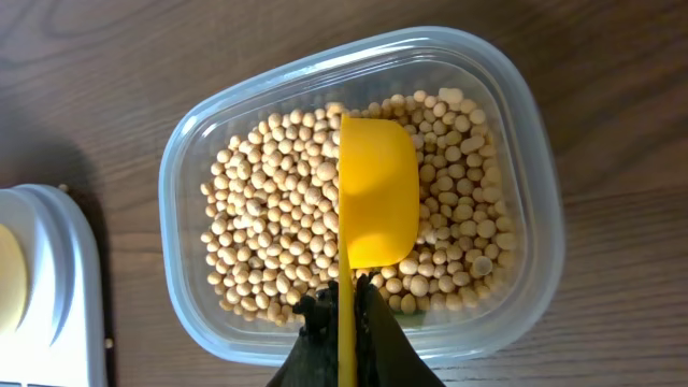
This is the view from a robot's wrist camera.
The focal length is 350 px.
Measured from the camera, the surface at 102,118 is 11.5 in away.
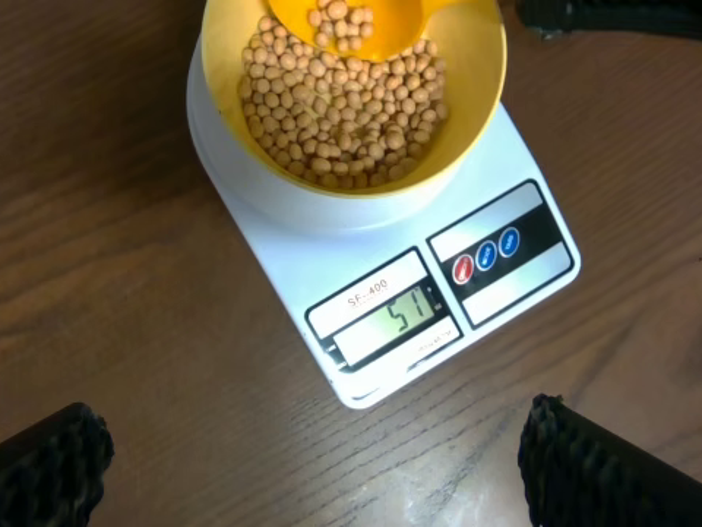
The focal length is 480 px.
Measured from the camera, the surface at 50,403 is 9.4 in away.
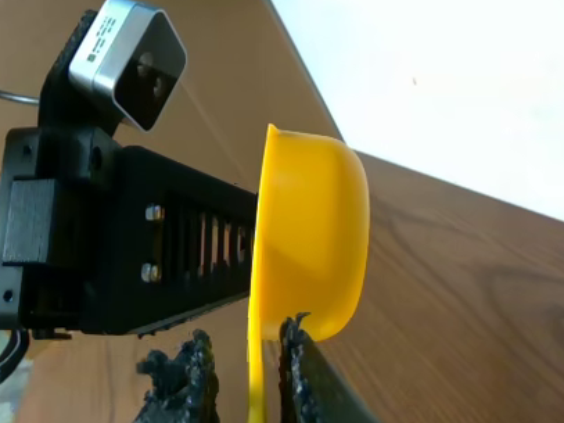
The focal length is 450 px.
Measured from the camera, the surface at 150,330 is 6.2 in away.
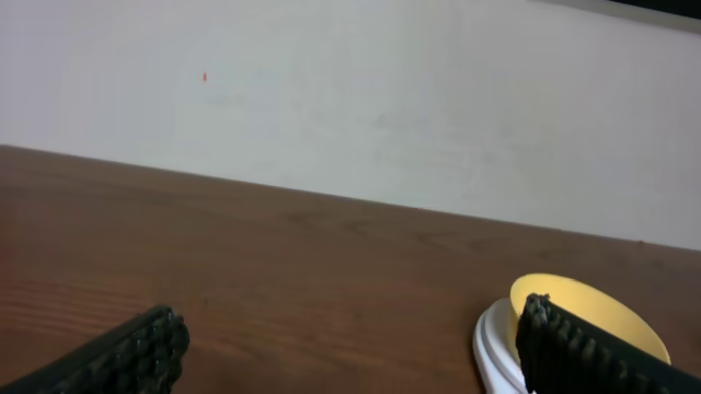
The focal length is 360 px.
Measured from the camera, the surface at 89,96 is 21.6 in away.
